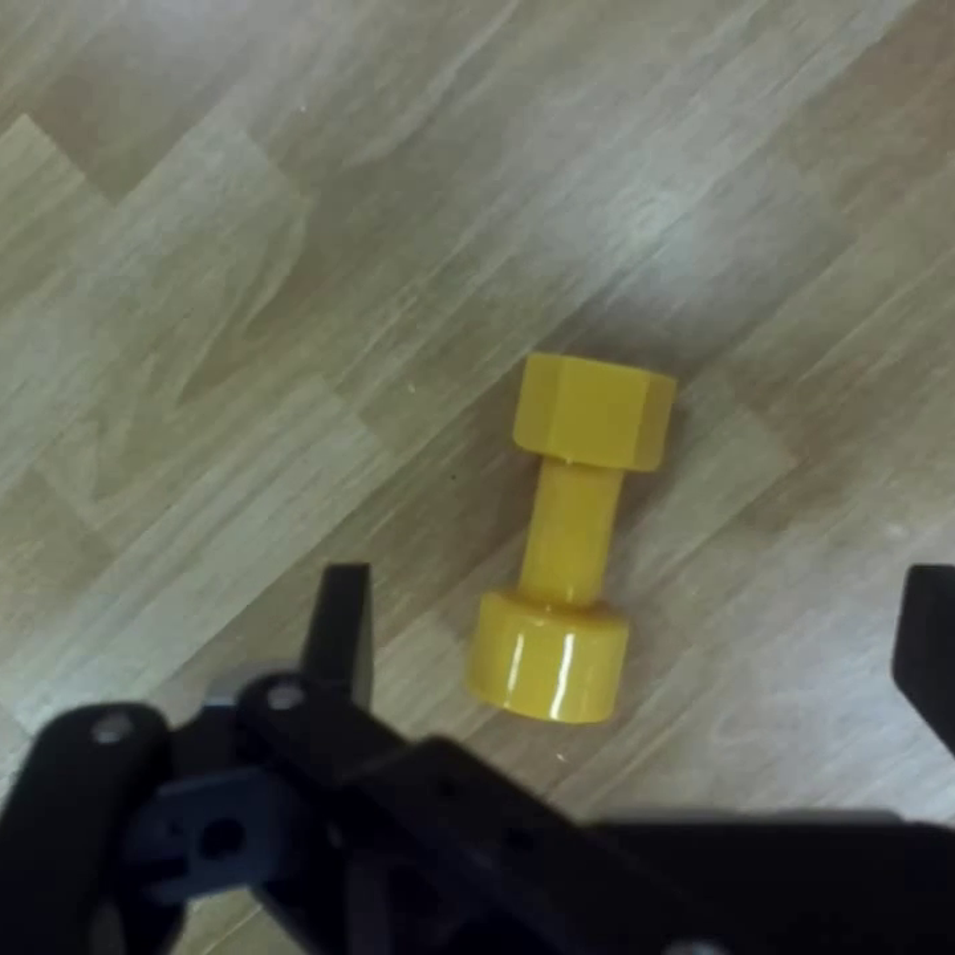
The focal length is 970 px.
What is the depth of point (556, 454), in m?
0.18
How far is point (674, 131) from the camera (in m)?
0.20
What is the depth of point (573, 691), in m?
0.18
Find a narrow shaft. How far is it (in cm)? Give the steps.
Position in the image: (573, 515)
Endpoints: (556, 603), (582, 466)
Apparent span = √((582 - 556)² + (603 - 466)²) = 139 px
Actual span ≈ 2.7 cm
Distance from the camera = focal length · actual span / apparent span = 970 · 2.7 / 139 = 18.8 cm
